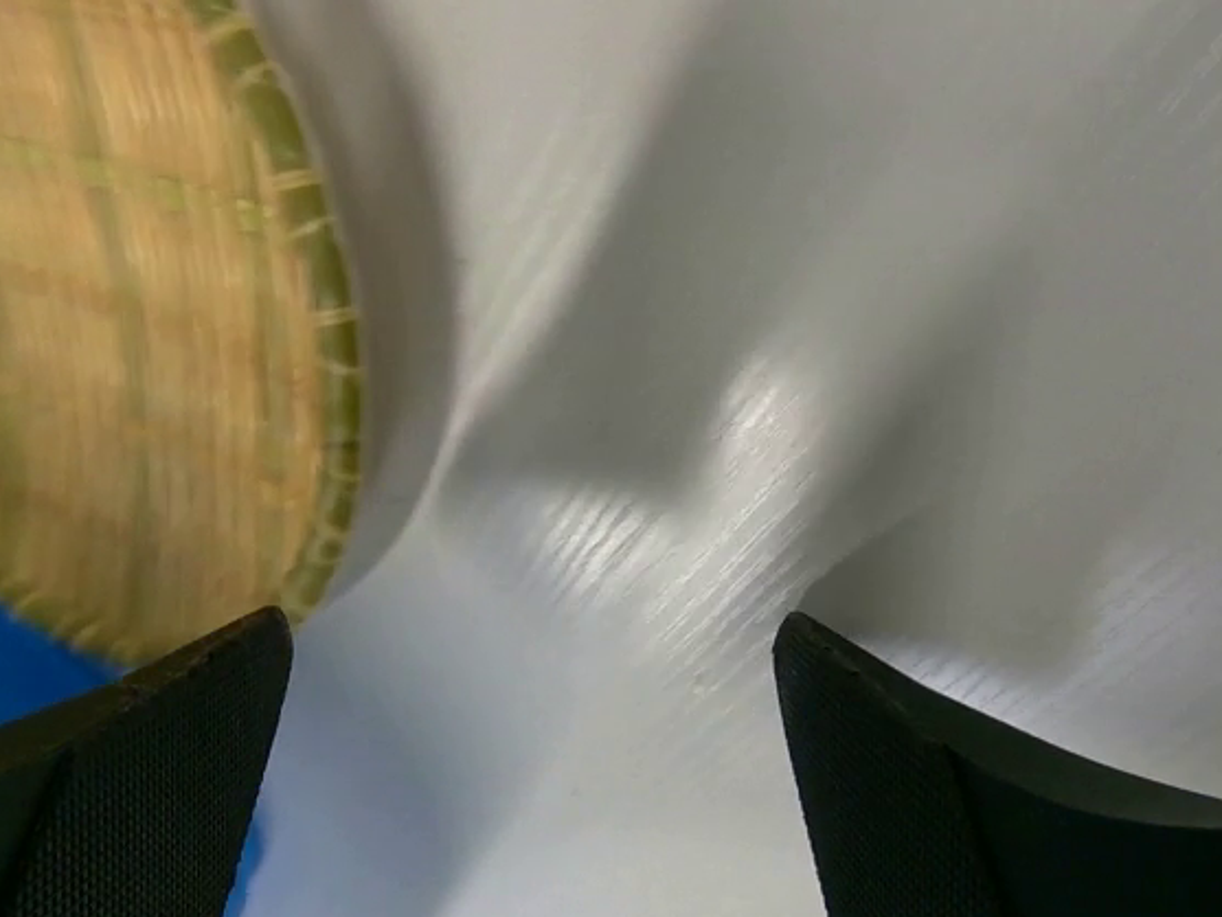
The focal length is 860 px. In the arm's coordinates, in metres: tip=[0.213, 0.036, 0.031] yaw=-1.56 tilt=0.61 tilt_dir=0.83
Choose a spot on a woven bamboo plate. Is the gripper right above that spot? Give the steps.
Woven bamboo plate: pixel (102, 334)
Spot straight below the gripper: (581, 578)
Offset right in the picture: about -0.111 m
Offset up in the picture: about 0.036 m
Picture right, in the arm's axes = (cos(yaw), sin(yaw)) = (cos(-1.56), sin(-1.56)) = (0.011, -1.000)
Picture up, in the arm's axes = (-sin(yaw), cos(yaw)) = (1.000, 0.011)
Move = offset right * picture right + offset up * picture up = -0.111 * (0.011, -1.000) + 0.036 * (1.000, 0.011) = (0.035, 0.111) m
Target = tip + move = (0.213, 0.036) + (0.035, 0.111) = (0.248, 0.147) m
Distance to move = sqrt(0.035^2 + 0.111^2) = 0.116 m
Lined up (within 0.02 m)? 0.116 >= 0.02, so no
